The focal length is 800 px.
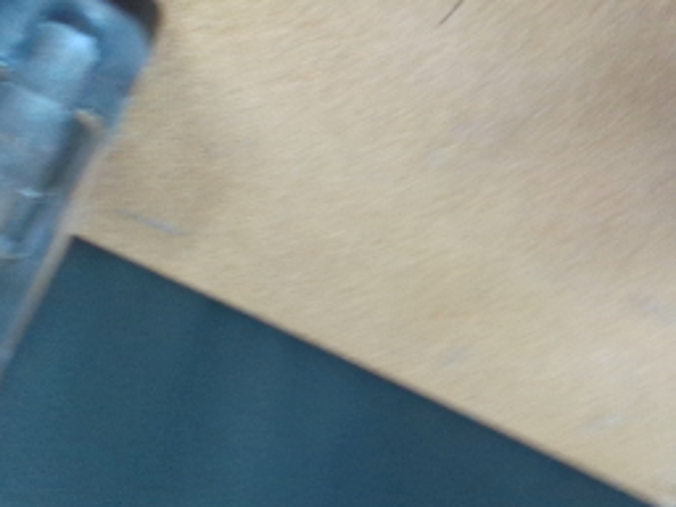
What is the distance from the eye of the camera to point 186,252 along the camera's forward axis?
599mm

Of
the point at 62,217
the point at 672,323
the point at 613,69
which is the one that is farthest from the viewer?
the point at 672,323

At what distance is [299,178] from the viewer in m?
0.536

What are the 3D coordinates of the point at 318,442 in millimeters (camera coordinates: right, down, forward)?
(-15, 146, 621)

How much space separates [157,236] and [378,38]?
9.10 inches

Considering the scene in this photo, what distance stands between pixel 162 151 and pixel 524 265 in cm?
26.3

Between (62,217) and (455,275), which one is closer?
(62,217)

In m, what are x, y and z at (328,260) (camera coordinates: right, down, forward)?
(-0.007, 0.005, 0.592)

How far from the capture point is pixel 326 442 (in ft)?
2.052

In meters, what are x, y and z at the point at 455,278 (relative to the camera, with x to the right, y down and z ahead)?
(0.087, 0.019, 0.594)

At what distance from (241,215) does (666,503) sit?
0.555 m

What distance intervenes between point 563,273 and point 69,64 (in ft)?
1.179

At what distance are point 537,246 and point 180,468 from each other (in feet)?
0.948

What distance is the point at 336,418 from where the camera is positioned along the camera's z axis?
25.31 inches

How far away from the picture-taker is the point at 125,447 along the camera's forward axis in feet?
1.761

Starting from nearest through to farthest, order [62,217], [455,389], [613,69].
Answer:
[62,217]
[613,69]
[455,389]

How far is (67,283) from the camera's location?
574 mm

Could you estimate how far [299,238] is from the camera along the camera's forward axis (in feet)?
1.900

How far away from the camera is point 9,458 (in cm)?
49.4

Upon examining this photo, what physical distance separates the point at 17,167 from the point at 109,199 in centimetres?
21.6

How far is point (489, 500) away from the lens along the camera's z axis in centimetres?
69.1

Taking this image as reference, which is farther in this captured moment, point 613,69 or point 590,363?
point 590,363
